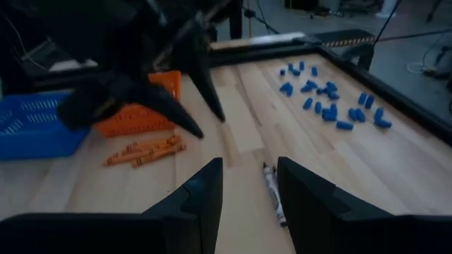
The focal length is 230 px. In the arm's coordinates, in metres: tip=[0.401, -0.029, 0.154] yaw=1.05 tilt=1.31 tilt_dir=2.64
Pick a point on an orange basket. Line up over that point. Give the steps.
Orange basket: at (135, 119)
Where the gripper would land: below the image
Gap right in the image ~ -0.166 m
Gap up in the image ~ 0.229 m
Image right, in the arm's axes = (cos(yaw), sin(yaw)) = (cos(1.05), sin(1.05)) = (0.498, 0.867)
Image up, in the arm's axes = (-sin(yaw), cos(yaw)) = (-0.867, 0.498)
Move = gap right * image right + gap up * image up = -0.166 * (0.498, 0.867) + 0.229 * (-0.867, 0.498) = (-0.281, -0.030) m
New position = tip + move = (0.401, -0.029) + (-0.281, -0.030) = (0.120, -0.059) m
Distance to move = sqrt((-0.281)**2 + (-0.030)**2) = 0.283 m
Lined up before the move (within 0.02 m)? 0.283 >= 0.02, so no
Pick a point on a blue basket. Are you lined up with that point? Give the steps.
Blue basket: at (37, 137)
Where the gripper would land: below the image
Gap right in the image ~ -0.286 m
Gap up in the image ~ 0.173 m
Image right, in the arm's axes = (cos(yaw), sin(yaw)) = (cos(1.05), sin(1.05)) = (0.498, 0.867)
Image up, in the arm's axes = (-sin(yaw), cos(yaw)) = (-0.867, 0.498)
Move = gap right * image right + gap up * image up = -0.286 * (0.498, 0.867) + 0.173 * (-0.867, 0.498) = (-0.292, -0.162) m
New position = tip + move = (0.401, -0.029) + (-0.292, -0.162) = (0.109, -0.191) m
Distance to move = sqrt((-0.292)**2 + (-0.162)**2) = 0.334 m
Lined up (within 0.02 m)? 0.334 >= 0.02, so no
